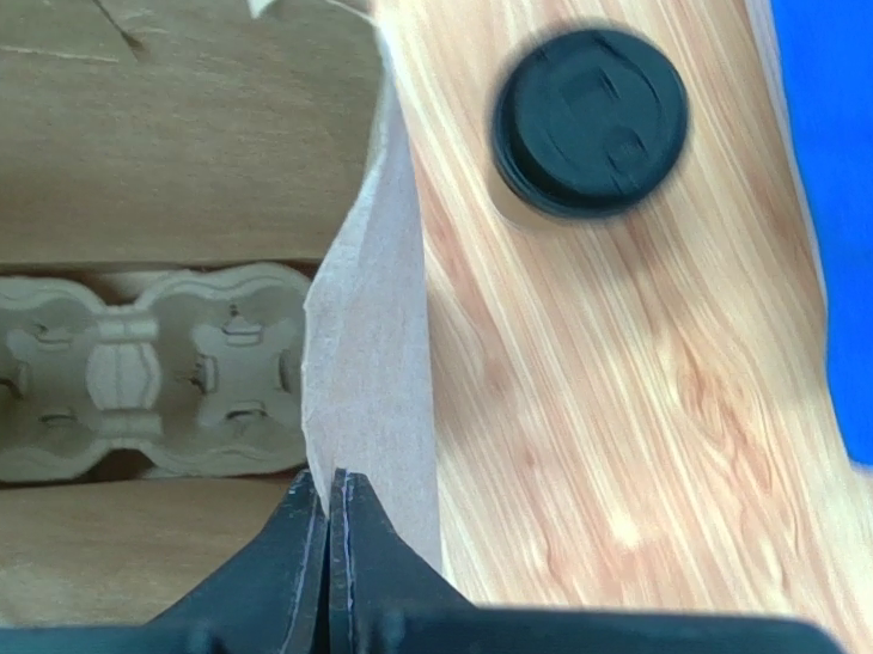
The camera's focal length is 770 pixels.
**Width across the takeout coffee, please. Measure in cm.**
8.5

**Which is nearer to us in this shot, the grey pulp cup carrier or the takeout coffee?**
takeout coffee

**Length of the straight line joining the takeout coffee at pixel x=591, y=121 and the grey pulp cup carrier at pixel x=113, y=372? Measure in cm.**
26.2

